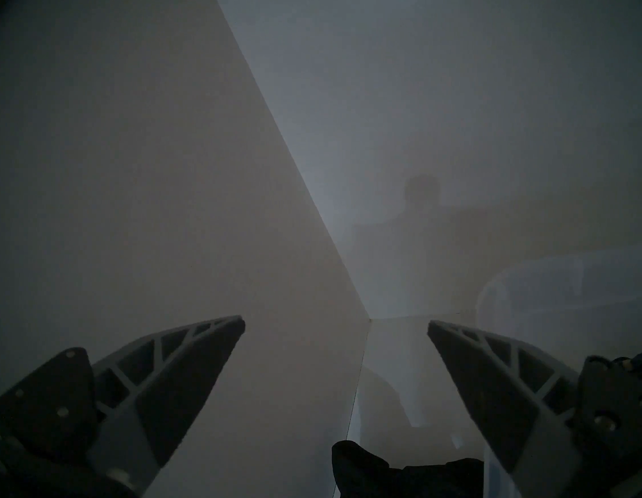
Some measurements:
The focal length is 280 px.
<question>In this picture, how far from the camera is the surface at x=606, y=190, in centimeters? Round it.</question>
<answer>25 centimeters</answer>
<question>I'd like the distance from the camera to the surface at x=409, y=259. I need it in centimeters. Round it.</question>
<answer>39 centimeters</answer>
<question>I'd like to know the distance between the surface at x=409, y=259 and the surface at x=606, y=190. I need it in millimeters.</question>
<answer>260 millimeters</answer>
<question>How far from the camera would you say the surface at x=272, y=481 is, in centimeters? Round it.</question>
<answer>23 centimeters</answer>
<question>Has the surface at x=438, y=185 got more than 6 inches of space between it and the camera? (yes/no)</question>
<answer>yes</answer>
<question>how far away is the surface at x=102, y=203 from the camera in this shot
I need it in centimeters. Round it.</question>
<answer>15 centimeters</answer>
